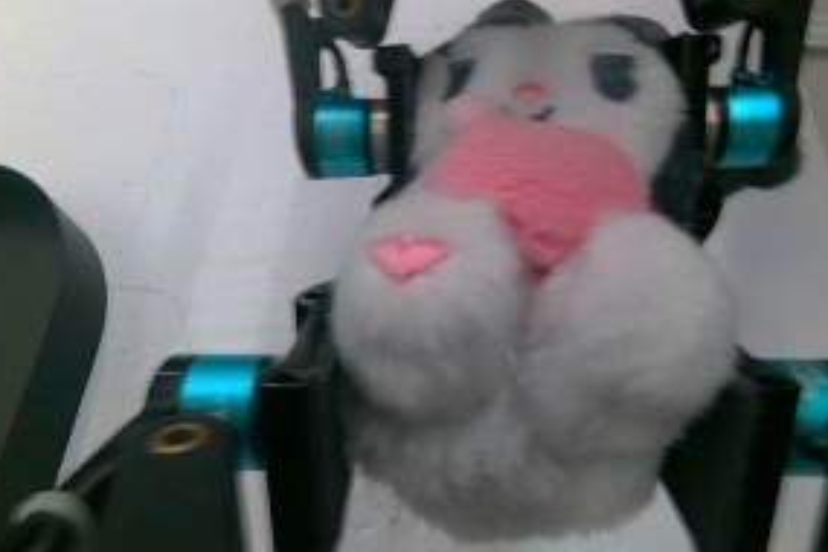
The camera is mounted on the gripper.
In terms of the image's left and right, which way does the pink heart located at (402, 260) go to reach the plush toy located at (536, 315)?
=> right
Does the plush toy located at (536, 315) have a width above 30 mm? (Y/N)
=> Y
